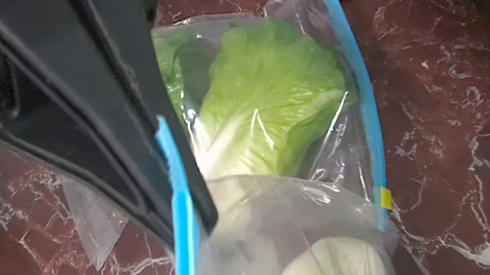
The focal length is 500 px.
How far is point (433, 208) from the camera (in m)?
0.401
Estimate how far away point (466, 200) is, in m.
0.395
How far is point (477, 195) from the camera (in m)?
0.394
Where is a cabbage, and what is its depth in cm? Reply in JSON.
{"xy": [276, 96], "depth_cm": 39.8}
